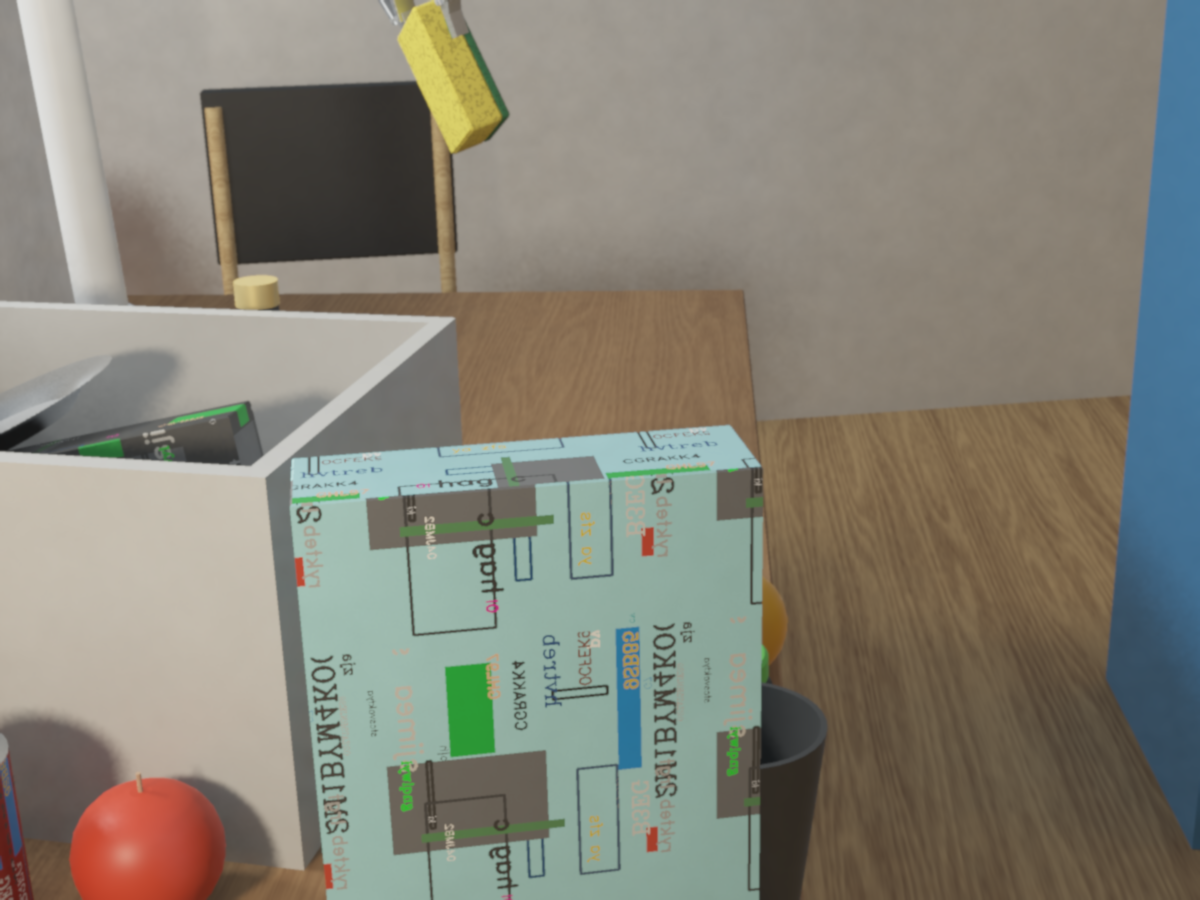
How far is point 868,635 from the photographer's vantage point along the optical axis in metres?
2.62

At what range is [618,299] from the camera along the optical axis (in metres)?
1.98

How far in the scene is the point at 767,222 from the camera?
11.518ft

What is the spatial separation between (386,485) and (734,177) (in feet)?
9.67

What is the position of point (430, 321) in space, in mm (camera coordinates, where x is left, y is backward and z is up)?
(109, -1039, 83)

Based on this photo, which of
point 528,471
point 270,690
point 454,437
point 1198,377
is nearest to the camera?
point 528,471

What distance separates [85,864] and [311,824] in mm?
123

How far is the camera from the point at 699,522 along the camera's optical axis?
0.62 m

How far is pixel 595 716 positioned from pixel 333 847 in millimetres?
116

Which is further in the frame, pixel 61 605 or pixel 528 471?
pixel 61 605

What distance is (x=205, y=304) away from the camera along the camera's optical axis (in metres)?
2.00

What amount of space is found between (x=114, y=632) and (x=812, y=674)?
1.79 m

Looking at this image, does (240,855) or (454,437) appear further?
(454,437)

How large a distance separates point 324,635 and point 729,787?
17.9 cm

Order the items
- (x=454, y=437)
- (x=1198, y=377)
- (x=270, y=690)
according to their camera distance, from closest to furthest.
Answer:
(x=270, y=690)
(x=454, y=437)
(x=1198, y=377)

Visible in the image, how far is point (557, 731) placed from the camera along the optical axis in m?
0.64

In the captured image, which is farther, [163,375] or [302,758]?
[163,375]

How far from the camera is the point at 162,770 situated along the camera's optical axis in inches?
33.22

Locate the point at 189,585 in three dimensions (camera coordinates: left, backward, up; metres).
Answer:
(0.204, -0.801, -0.067)

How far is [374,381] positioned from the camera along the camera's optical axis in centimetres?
91.7

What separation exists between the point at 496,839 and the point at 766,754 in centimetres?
19.3

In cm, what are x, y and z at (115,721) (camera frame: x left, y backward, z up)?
(25.3, -84.0, -14.2)

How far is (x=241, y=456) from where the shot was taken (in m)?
0.93
